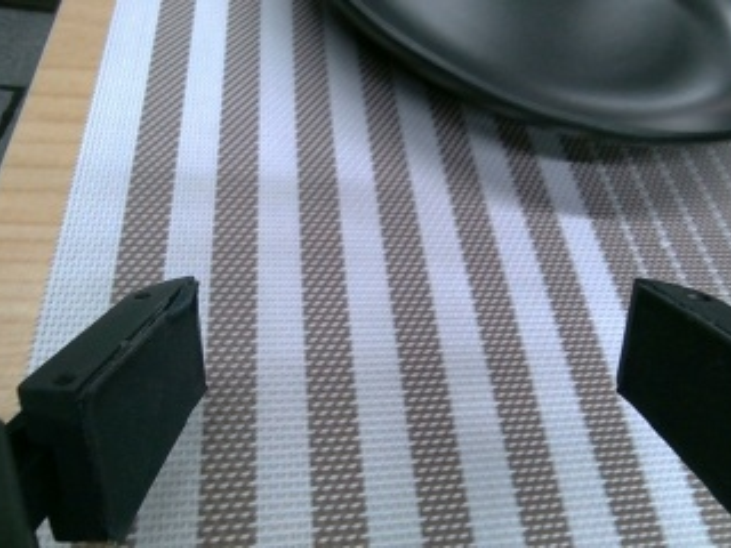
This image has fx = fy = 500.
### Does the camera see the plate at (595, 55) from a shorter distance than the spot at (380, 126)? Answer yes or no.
no

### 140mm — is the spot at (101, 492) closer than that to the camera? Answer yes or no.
yes

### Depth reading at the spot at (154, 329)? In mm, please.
73mm

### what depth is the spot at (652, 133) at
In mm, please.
141mm

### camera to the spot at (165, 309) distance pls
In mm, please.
79mm

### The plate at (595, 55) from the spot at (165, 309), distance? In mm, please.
198mm

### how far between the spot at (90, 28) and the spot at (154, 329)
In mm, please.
137mm

